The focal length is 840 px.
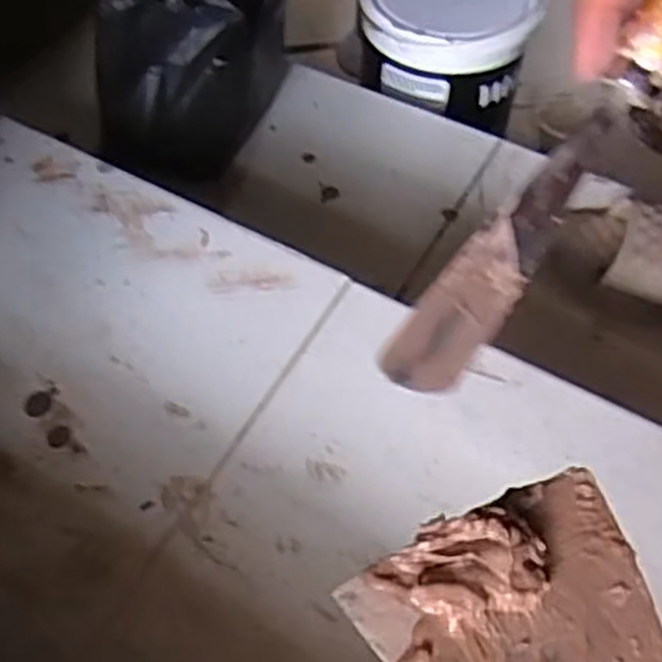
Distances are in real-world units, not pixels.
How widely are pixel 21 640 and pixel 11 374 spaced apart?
0.479ft

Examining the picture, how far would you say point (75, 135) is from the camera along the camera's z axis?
773 mm

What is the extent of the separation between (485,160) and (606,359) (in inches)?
8.51

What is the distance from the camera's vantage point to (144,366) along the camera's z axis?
49.0cm

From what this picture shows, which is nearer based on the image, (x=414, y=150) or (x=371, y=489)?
(x=371, y=489)

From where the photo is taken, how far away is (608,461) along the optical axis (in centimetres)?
46.6

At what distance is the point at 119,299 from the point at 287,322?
0.351 ft

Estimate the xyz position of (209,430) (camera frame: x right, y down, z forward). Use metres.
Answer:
(-0.068, 0.054, 0.469)

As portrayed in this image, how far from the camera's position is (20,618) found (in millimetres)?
412

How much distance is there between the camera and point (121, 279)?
1.710 feet

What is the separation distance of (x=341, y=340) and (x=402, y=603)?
245 millimetres

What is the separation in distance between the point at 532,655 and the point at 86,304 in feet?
1.126

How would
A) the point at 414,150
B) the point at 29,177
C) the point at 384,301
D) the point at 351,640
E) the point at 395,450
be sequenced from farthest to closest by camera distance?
the point at 414,150
the point at 29,177
the point at 384,301
the point at 395,450
the point at 351,640

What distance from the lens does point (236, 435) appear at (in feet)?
1.538

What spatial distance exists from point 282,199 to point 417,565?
0.508m

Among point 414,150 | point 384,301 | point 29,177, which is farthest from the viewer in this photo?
point 414,150

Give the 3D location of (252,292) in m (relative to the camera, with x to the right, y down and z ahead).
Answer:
(-0.049, -0.024, 0.519)

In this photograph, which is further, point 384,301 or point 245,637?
point 384,301

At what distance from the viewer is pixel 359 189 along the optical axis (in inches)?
29.43

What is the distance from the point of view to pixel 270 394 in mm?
483

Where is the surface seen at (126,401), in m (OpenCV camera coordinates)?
(-0.116, 0.039, 0.477)

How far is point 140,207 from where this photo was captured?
55.5 cm
